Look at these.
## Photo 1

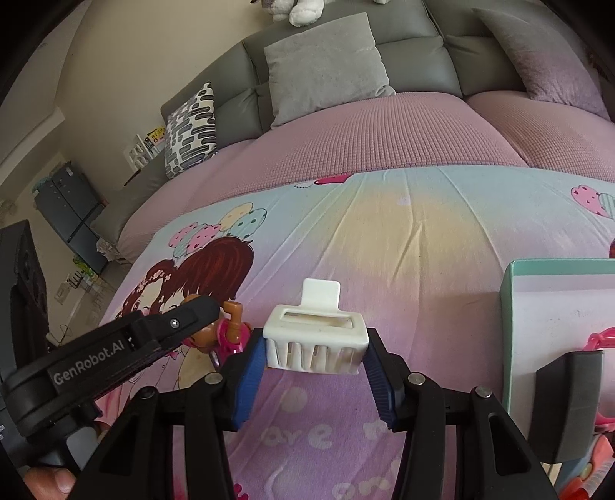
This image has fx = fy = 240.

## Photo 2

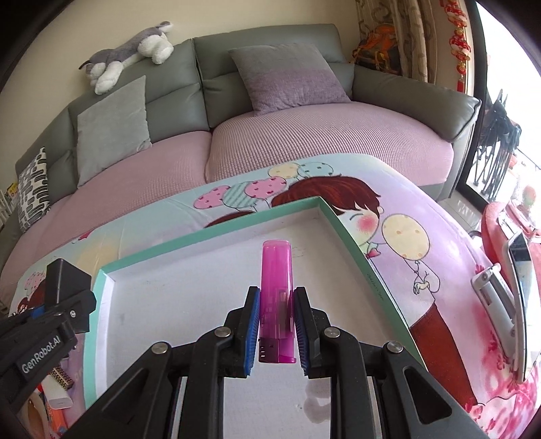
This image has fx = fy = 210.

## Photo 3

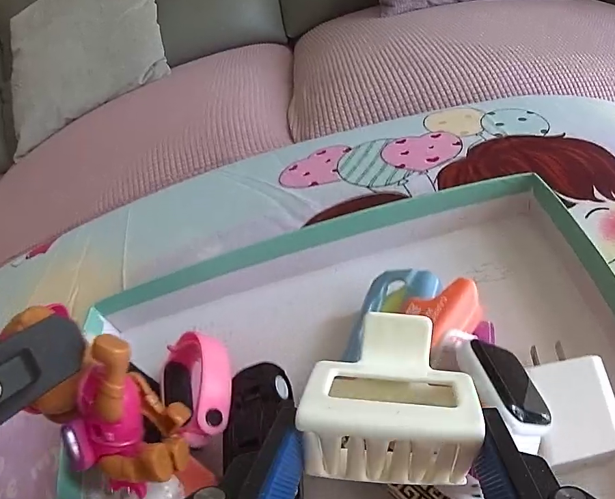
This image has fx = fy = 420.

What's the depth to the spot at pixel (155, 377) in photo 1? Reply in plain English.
It's roughly 19.8 cm from the lens.
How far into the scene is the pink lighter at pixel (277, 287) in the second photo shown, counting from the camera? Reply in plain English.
It's 12.1 cm away.
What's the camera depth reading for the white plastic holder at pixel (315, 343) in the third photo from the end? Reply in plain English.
Approximately 10.7 cm.
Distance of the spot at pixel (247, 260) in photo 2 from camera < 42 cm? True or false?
true
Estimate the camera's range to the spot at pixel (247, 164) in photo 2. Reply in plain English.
41.7 cm or so.
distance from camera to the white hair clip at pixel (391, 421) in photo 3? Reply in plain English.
The depth is 10.0 cm.
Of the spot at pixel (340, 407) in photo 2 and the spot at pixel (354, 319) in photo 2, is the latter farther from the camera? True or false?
true
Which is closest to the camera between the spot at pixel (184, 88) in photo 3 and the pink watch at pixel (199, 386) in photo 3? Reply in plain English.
The pink watch at pixel (199, 386) in photo 3 is nearer.
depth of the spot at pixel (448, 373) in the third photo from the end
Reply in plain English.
The camera is 11.0 cm from the spot at pixel (448, 373) in the third photo from the end.
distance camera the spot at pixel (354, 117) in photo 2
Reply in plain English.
It's about 52.6 cm away.
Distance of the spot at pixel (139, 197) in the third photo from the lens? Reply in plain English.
I'd estimate 43.6 cm.
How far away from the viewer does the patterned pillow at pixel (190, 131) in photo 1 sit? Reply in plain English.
Approximately 79.4 cm.
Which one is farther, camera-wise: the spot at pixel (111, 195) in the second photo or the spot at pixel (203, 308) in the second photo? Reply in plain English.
The spot at pixel (111, 195) in the second photo.
